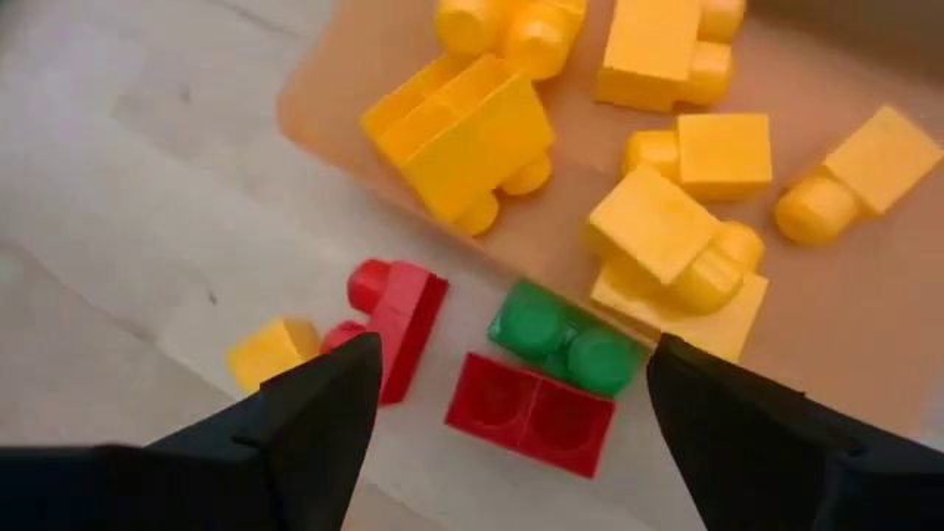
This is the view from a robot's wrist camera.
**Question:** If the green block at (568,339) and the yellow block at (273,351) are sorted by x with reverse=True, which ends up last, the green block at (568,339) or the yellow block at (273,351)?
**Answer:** the yellow block

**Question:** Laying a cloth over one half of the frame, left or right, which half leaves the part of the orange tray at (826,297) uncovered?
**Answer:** left

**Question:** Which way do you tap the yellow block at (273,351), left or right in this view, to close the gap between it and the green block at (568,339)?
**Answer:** right

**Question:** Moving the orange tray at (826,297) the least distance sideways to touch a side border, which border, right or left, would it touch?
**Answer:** right

